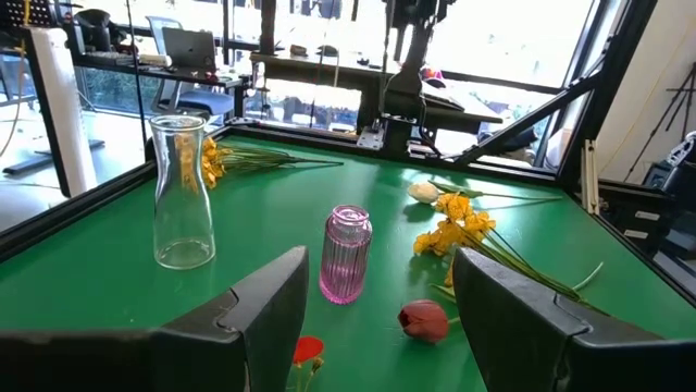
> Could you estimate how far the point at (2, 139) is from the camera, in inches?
approximately 103.8 in
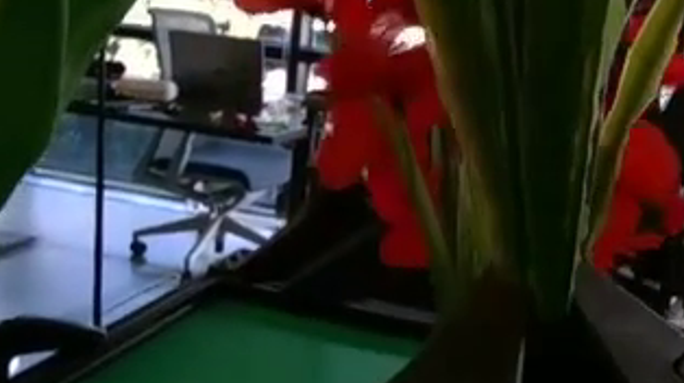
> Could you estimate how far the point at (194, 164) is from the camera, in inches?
approximately 120.9 in
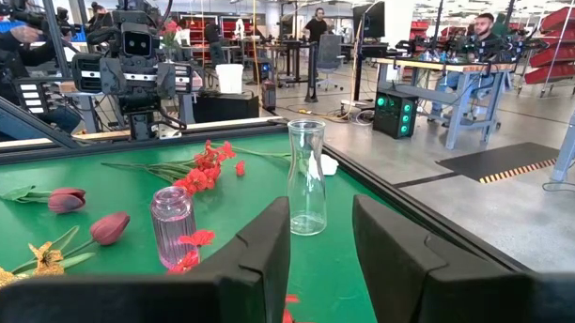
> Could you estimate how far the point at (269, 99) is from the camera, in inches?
approximately 171.4 in
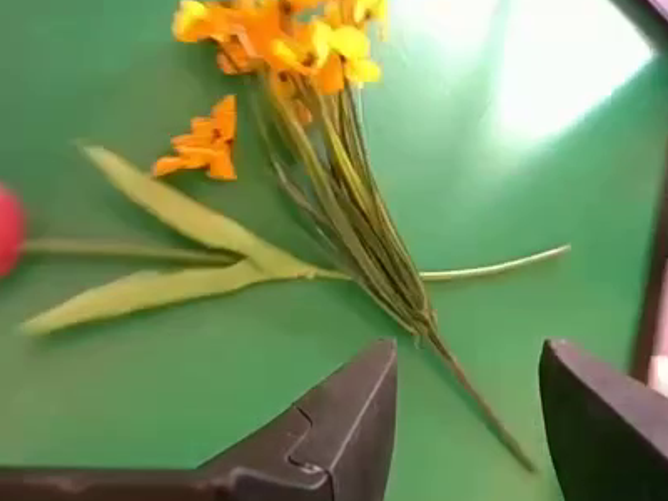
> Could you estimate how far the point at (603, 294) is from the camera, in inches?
approximately 14.0 in
